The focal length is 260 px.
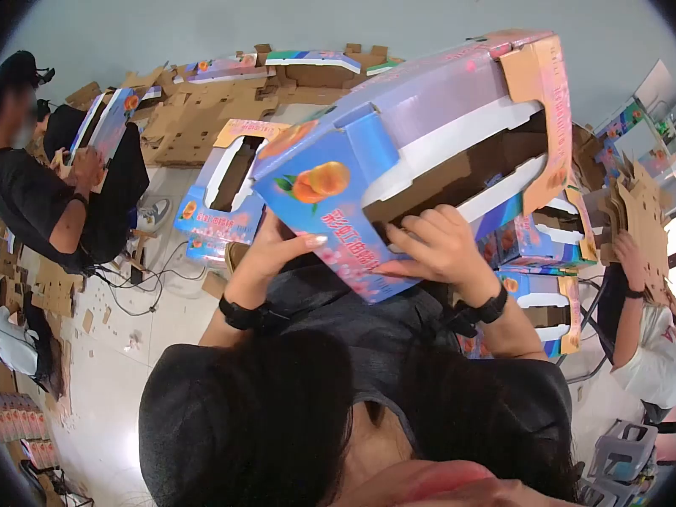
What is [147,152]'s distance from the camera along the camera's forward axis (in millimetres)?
1039

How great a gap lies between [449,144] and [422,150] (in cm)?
3.2

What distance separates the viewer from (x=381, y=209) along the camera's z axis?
372 mm

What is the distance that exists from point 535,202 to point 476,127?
0.565 ft

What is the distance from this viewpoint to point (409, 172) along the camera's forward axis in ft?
0.789

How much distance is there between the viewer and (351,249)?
292 mm

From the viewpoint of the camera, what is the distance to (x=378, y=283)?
344 millimetres

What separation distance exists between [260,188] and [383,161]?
0.113 metres

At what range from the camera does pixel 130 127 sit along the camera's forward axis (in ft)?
2.147

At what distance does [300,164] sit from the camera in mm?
210

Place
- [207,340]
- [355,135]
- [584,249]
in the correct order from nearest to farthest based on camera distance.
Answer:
[355,135] → [207,340] → [584,249]

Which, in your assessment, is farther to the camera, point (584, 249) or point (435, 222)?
point (584, 249)

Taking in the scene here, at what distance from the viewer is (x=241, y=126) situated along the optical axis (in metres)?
0.693

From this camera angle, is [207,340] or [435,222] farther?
[207,340]

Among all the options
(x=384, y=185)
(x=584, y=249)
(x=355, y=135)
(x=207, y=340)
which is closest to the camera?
(x=355, y=135)

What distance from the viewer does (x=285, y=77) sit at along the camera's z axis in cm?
119.3

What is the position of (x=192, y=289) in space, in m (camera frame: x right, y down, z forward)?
(-0.567, 0.140, 0.886)

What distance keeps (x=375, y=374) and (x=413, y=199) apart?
25.1 centimetres

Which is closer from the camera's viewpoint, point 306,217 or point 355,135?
point 355,135

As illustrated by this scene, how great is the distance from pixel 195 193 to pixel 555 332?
1098 millimetres

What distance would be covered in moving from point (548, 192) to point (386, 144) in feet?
0.918

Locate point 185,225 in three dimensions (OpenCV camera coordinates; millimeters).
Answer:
(-402, -73, 593)

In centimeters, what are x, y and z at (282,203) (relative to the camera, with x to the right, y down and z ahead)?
(-5.2, -4.6, 23.6)
